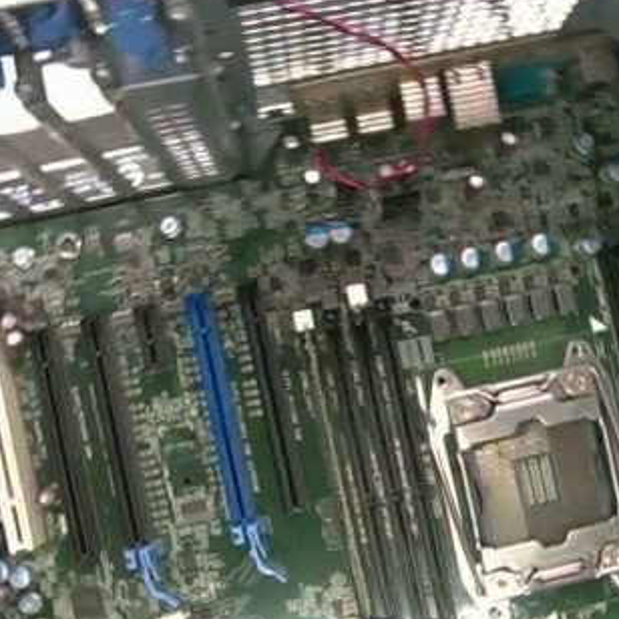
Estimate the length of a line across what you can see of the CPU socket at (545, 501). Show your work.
Actual size ≈ 8.3 cm
Edges: (521, 379), (562, 584)
Size in pixels = √((562 - 521)² + (584 - 379)²) = 209 px
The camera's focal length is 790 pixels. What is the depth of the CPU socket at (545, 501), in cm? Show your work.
Distance from the camera = focal length · actual size / size in pixels = 790 · 8.3 / 209 = 31.4 cm
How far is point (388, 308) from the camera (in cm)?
30.8
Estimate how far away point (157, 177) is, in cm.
29.5
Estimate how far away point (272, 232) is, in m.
0.32
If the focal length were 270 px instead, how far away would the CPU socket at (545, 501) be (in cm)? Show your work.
Distance from the camera = focal length · actual size / size in pixels = 270 · 8.3 / 209 = 10.7 cm
